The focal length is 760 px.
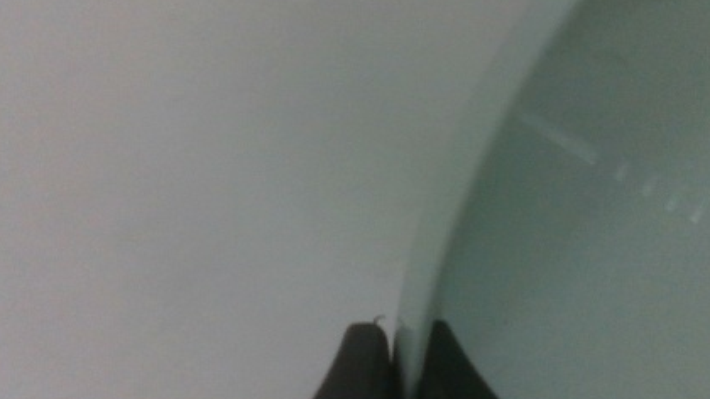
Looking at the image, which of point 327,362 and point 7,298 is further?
point 327,362

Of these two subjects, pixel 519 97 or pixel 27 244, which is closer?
pixel 519 97

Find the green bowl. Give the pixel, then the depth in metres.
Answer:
(678, 222), 0.146 metres

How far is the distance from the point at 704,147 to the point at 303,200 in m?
0.10

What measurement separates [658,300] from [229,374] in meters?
0.11

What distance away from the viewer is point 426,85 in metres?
0.21

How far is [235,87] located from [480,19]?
7.0 cm

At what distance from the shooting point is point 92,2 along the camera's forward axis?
18.7 cm

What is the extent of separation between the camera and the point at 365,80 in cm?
20.6

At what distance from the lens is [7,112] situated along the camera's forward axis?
7.26 inches

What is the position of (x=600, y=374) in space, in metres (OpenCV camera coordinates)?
(0.048, 0.034, 0.149)

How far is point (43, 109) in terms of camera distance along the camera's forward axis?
18.6 centimetres

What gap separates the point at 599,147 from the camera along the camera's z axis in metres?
0.14

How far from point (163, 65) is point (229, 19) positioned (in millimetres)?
20

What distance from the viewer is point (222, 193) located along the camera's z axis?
19.9 cm

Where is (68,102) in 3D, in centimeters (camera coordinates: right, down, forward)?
(-6.9, -2.4, 18.8)

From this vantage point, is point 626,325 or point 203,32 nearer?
point 626,325

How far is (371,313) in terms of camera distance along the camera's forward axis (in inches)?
8.40
